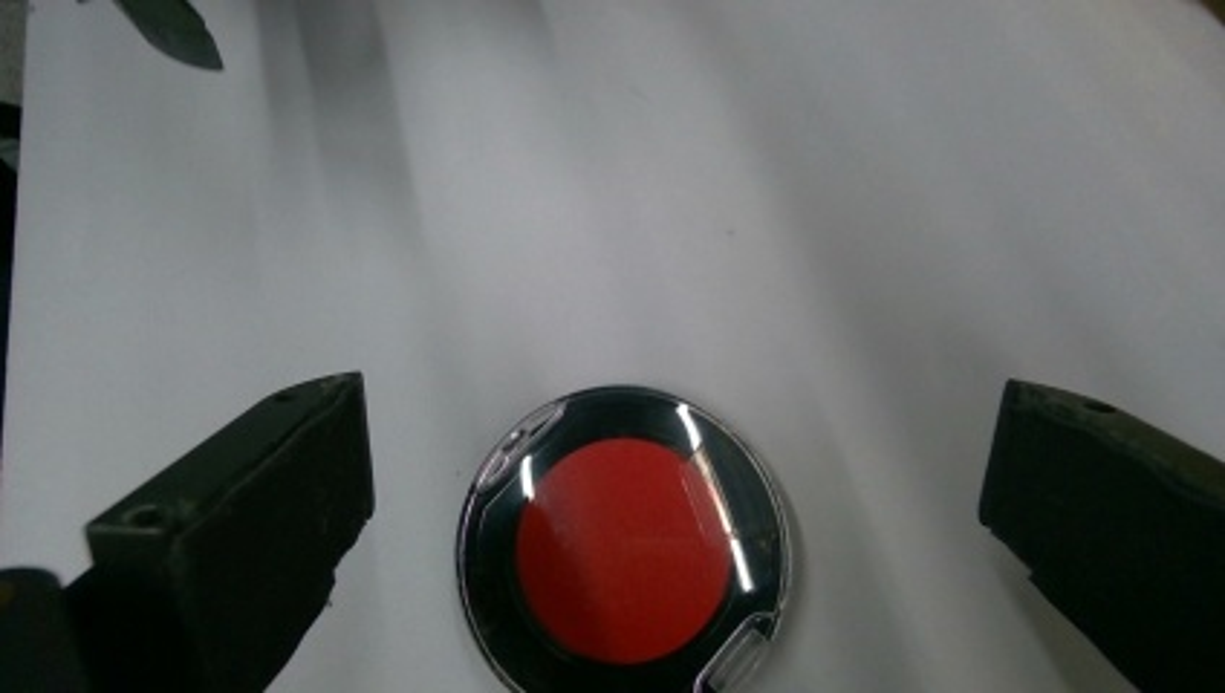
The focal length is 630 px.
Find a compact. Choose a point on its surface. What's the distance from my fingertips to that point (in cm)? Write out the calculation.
Where the fingertips would meet: pixel (661, 382), depth: about 11.2 cm
Compact: pixel (628, 547), depth: about 11.8 cm
Forward = object depth - fingertip depth = 11.8 - 11.2 = 0.6 cm
Right of the fingertips: about -0.6 cm
Down from the fingertips: about 3.1 cm
Distance = sqrt(forward^2 + right^2 + down^2) = sqrt(0.6^2 + (-0.6)^2 + 3.1^2) = 3.2 cm
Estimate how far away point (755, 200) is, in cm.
15.3
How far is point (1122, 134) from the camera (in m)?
0.15
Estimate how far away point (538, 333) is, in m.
0.14
